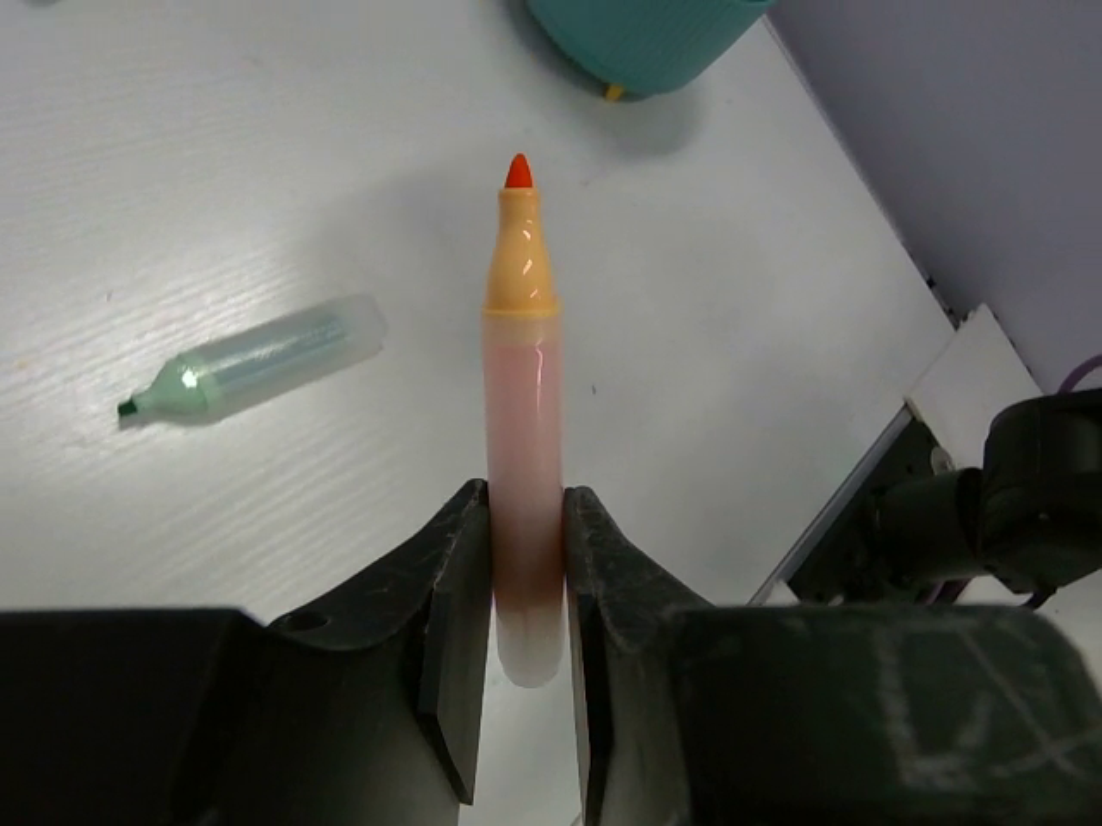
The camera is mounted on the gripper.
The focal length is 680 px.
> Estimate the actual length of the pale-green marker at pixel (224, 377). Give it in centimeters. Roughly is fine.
11 centimeters
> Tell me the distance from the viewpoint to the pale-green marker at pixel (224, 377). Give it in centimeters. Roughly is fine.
24 centimeters
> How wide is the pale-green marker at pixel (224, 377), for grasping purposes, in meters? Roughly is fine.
0.03 meters
